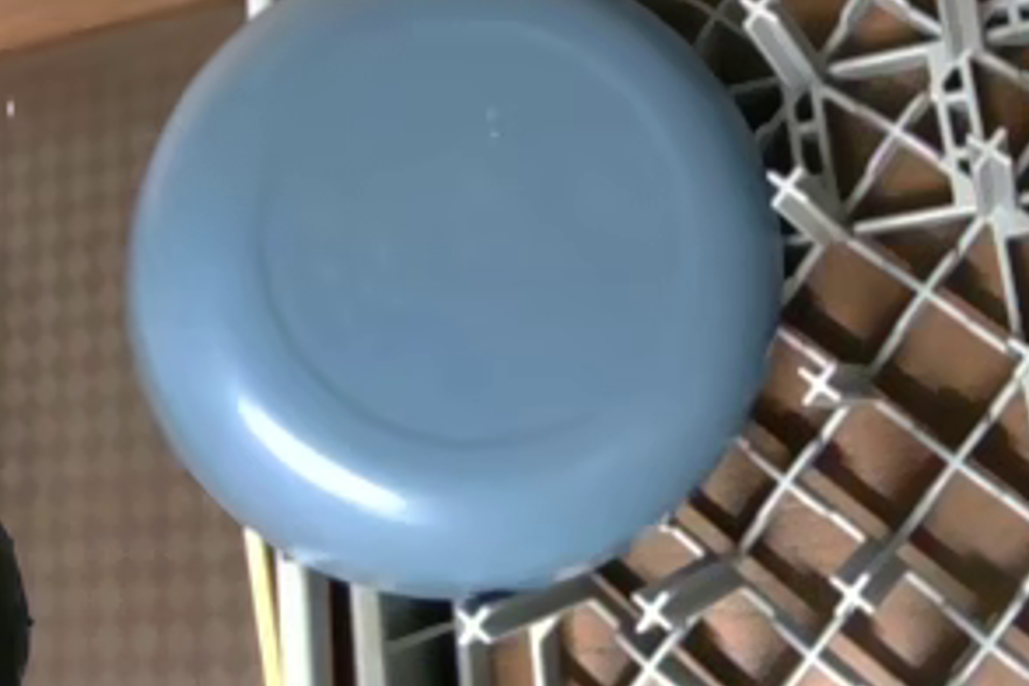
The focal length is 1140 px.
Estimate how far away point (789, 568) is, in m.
0.38
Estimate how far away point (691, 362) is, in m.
0.31
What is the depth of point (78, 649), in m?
0.46
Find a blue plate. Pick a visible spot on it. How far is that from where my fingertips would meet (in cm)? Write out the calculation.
Where the fingertips would meet: pixel (616, 614), depth ≈ 9.5 cm
Blue plate: pixel (456, 232), depth ≈ 30.8 cm
Forward = object depth - fingertip depth = 30.8 - 9.5 = 21.3 cm
Right of the fingertips ≈ -4.4 cm
Down from the fingertips ≈ -2.5 cm
Straight-line distance = sqrt(forward^2 + right^2 + down^2) = sqrt(21.3^2 + (-4.4)^2 + (-2.5)^2) = 21.9 cm
